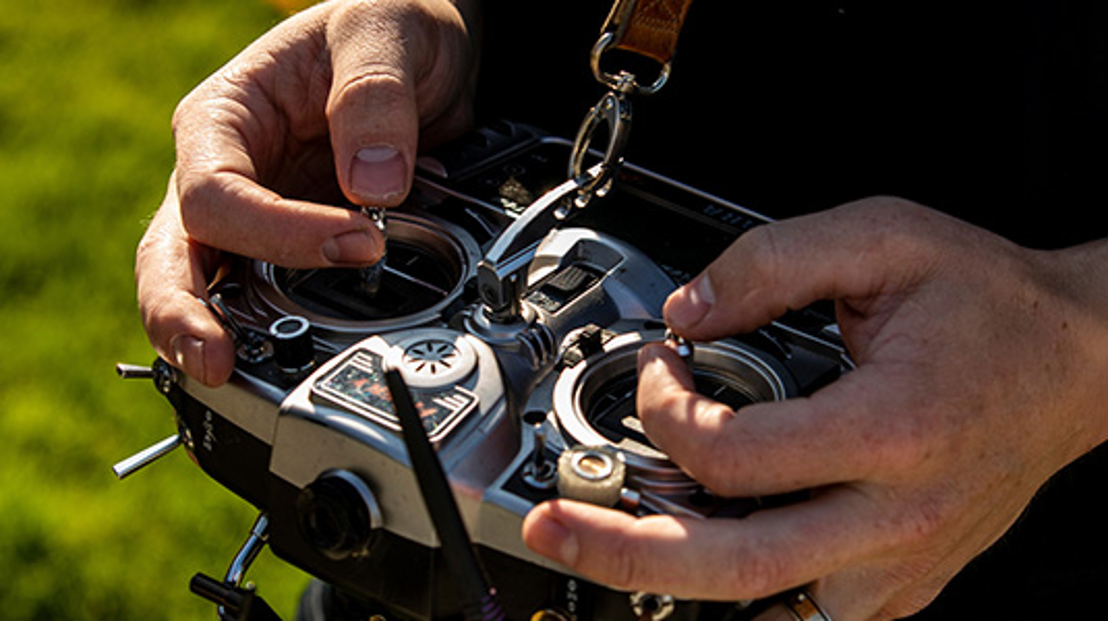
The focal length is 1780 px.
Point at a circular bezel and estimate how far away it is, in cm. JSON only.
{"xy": [626, 363], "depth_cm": 45.2}
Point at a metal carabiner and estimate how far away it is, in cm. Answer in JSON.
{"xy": [614, 150], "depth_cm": 48.0}
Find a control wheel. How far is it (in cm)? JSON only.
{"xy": [338, 516], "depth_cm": 40.9}
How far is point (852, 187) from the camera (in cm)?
52.7
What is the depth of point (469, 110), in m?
0.59
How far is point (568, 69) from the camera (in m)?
0.58
